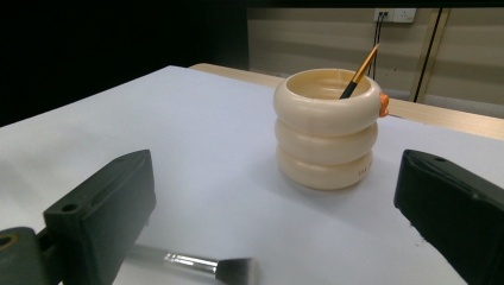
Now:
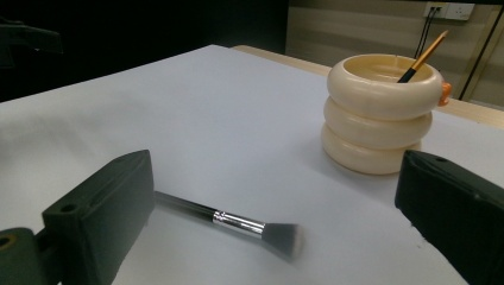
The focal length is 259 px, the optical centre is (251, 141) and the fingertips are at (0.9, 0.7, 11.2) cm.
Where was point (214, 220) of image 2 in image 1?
[165, 263]
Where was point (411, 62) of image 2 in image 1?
[352, 75]
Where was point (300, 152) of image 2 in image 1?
[257, 174]
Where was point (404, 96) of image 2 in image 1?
[346, 111]
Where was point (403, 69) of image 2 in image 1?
[346, 81]
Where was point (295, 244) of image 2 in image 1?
[249, 280]
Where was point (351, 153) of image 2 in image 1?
[305, 171]
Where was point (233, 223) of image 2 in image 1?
[186, 264]
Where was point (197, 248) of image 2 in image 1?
out of view
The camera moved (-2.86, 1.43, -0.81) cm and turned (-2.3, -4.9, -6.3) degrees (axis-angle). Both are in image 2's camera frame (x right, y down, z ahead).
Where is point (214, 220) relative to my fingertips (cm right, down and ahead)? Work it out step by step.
Same point in image 1: (165, 263)
Lens distortion: small
Corrected for the turn = (165, 263) rotated by (2.3, 4.9, 6.3) degrees = (179, 239)
Disparity in x = 179 - 214 = -35 px
Pixels from centre = 179 - 251 = -72 px
Depth = (focal length * move right - pixels from centre * move ahead) / disparity = (259 * (-2.86) - (-72) * (-0.81)) / (-35) = (-740.74 - 58.32) / (-35) = -799.06 / (-35) = 22.8 cm
Right of the camera = (x - centre x) * depth / focal length = (214 - 251) * 22.8 / 259 = -3.3 cm
Down from the camera = (y - centre y) * depth / focal length = (220 - 141) * 22.8 / 259 = 7.0 cm
From the fingertips = (right, down, depth) - fingertips = (-3.3, 7.0, 22.8) - (0.9, 0.7, 11.2) = (-4.2, 6.3, 11.6) cm
If I closed now, would that point be between the fingertips? no
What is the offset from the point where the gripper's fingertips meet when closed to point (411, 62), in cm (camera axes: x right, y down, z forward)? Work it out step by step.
Same point in image 1: (352, 75)
Lens distortion: small, but the shift is too small to rely on once the turn is undone
Depth ~ 25.9 cm
Right of the camera ~ 16.2 cm
Down from the camera ~ -8.0 cm
From the fingertips = (right, down, depth) - fingertips = (16.2, -8.0, 25.9) - (0.9, 0.7, 11.2) = (15.3, -8.7, 14.7) cm
If I closed now, would that point be between the fingertips? no
